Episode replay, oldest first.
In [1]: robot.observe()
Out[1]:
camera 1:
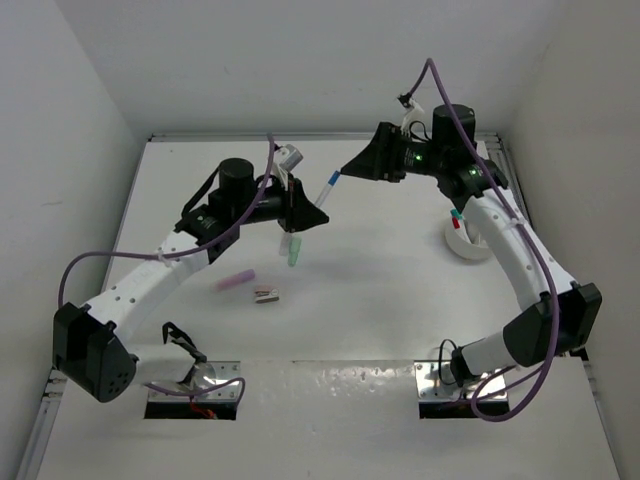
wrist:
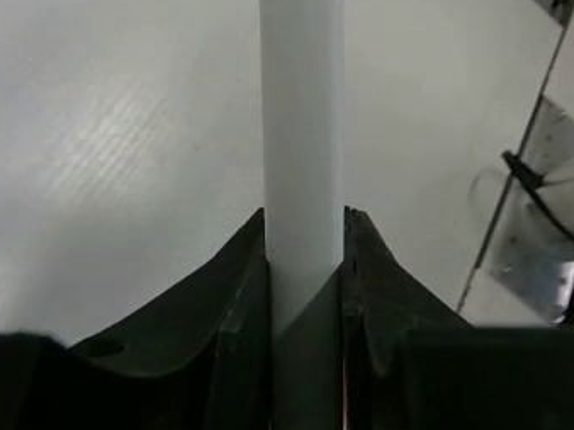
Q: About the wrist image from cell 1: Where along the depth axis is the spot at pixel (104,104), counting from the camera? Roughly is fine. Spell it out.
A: Forty-three centimetres.
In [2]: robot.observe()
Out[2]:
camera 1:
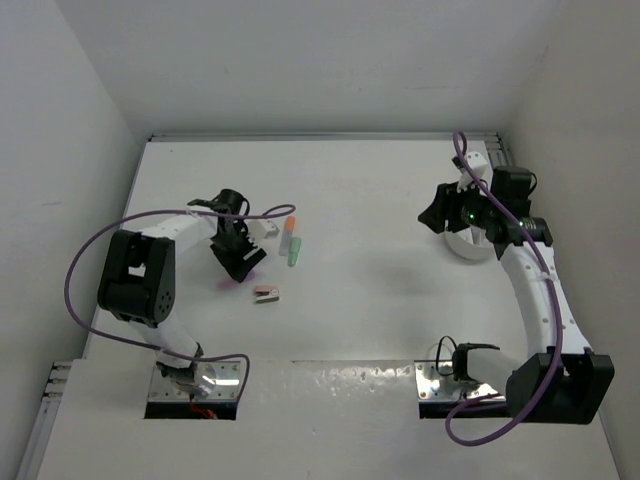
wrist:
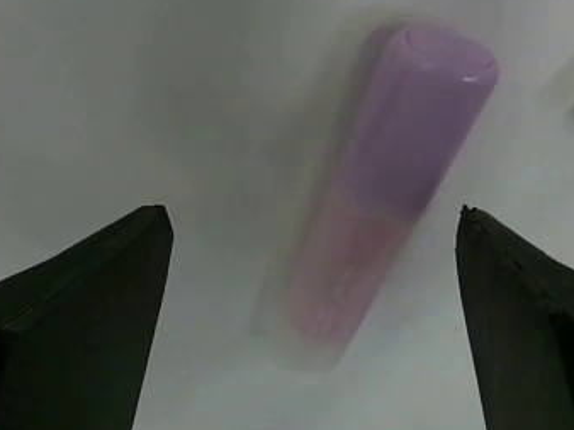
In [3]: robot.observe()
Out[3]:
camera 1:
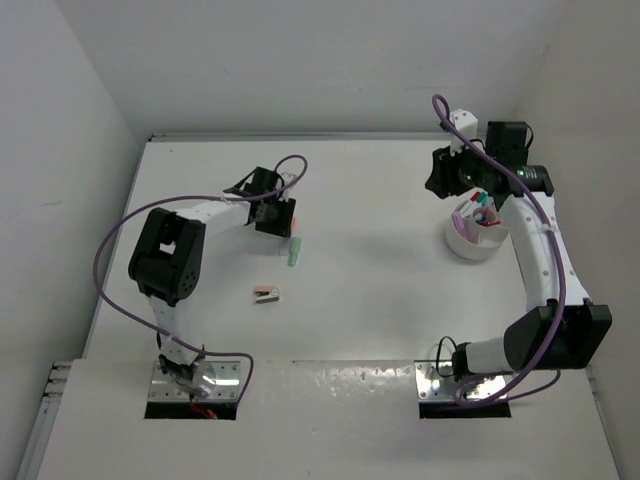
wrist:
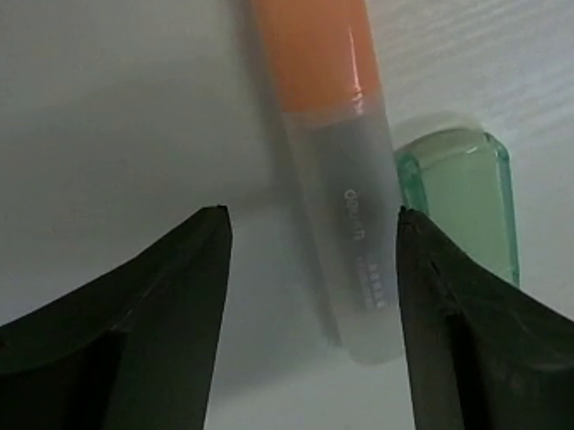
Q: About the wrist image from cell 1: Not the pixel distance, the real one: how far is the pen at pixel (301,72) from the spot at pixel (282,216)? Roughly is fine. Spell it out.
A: Two centimetres.
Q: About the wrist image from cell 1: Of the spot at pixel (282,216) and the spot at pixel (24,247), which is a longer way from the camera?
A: The spot at pixel (24,247).
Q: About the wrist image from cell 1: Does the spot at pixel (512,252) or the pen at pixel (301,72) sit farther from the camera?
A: The spot at pixel (512,252).
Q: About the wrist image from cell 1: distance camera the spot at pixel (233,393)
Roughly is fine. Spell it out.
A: Eight centimetres.
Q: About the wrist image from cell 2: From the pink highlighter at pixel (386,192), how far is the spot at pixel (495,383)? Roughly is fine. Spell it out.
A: Five centimetres.
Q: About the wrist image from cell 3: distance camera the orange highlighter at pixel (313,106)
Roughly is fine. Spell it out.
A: Fifteen centimetres.
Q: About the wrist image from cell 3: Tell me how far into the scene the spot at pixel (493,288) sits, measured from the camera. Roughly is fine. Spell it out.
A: Ten centimetres.
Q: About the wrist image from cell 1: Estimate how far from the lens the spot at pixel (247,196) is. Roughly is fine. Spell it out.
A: Forty-six centimetres.
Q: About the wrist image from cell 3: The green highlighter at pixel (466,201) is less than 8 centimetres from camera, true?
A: No.
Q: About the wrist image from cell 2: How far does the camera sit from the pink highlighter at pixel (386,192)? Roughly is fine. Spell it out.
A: Fifteen centimetres.
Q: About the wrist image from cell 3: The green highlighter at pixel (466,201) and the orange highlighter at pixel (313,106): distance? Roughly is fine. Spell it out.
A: Five centimetres.
